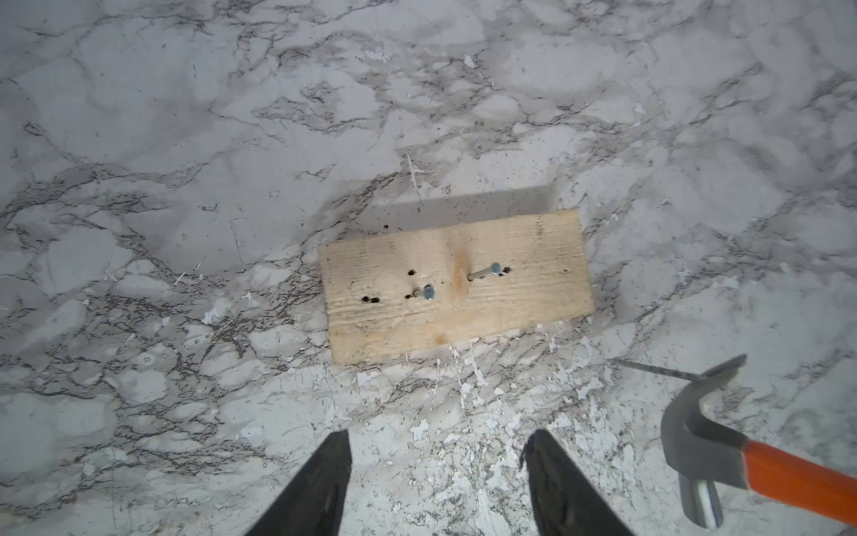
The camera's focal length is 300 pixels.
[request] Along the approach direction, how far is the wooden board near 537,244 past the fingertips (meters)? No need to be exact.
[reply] 0.15 m
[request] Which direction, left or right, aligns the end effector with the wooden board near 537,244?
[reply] right
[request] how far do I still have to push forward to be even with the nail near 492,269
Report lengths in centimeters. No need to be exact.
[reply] 14 cm
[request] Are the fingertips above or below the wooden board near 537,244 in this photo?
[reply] below
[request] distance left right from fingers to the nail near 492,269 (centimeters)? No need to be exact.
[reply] 4 cm right
